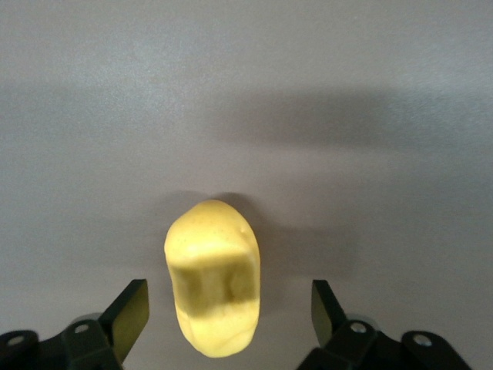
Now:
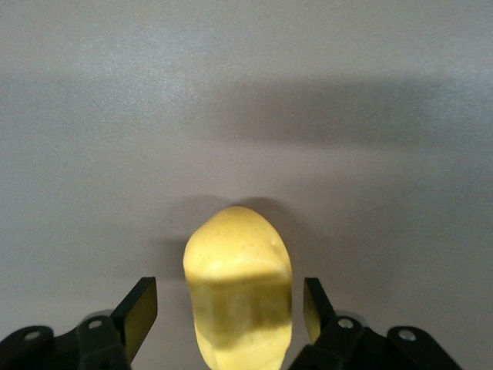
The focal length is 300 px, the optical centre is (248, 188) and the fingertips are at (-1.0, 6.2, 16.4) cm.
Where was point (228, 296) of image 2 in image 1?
[202, 274]
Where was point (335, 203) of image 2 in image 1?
[299, 197]
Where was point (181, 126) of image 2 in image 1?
[164, 130]
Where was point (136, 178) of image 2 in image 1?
[124, 176]
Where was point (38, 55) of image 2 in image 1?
[38, 67]
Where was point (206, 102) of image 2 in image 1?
[186, 109]
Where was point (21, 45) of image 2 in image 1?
[22, 58]
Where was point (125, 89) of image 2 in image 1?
[114, 98]
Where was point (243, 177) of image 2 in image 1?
[219, 175]
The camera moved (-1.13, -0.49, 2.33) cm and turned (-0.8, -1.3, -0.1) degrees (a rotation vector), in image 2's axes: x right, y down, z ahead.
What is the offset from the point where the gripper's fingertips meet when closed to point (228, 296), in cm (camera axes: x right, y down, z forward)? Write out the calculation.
Same point in image 1: (202, 274)
Lens distortion: small
Corrected for the turn = (202, 274) rotated by (0.8, 1.3, 0.1) degrees = (209, 269)
Parallax in y = 269 - 296 = -27 px
Pixels from centre = 269 - 188 = 81 px
Depth = (focal length * move down - pixels from centre * move ahead) / parallax = (300 * (-0.49) - 81 * 2.33) / (-27) = (-147 - 188.73) / (-27) = -335.73 / (-27) = 12.4 cm
Right of the camera = (x - centre x) * depth / focal length = (228 - 248) * 12.4 / 300 = -0.8 cm
Down from the camera = (y - centre y) * depth / focal length = (296 - 188) * 12.4 / 300 = 4.5 cm
Offset = (right, down, depth) - fingertips = (-0.8, 4.5, 12.4) - (-1.0, 6.2, 16.4) = (0.2, -1.7, -4.0) cm
Between the fingers? no
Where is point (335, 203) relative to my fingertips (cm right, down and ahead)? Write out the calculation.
Same point in image 1: (299, 197)
Lens distortion: small
Corrected for the turn = (299, 197) rotated by (0.8, 1.3, 0.1) degrees = (306, 193)
Parallax in x = 306 - 335 = -29 px
Pixels from centre = 306 - 248 = 58 px
Depth = (focal length * move right - pixels from centre * move ahead) / parallax = (300 * (-1.13) - 58 * 2.33) / (-29) = (-339 - 135.14) / (-29) = -474.14 / (-29) = 16.3 cm
Right of the camera = (x - centre x) * depth / focal length = (335 - 248) * 16.3 / 300 = 4.7 cm
Down from the camera = (y - centre y) * depth / focal length = (203 - 188) * 16.3 / 300 = 0.8 cm
Offset = (right, down, depth) - fingertips = (4.7, 0.8, 16.3) - (-1.0, 6.2, 16.4) = (5.7, -5.4, -0.1) cm
Between the fingers? no
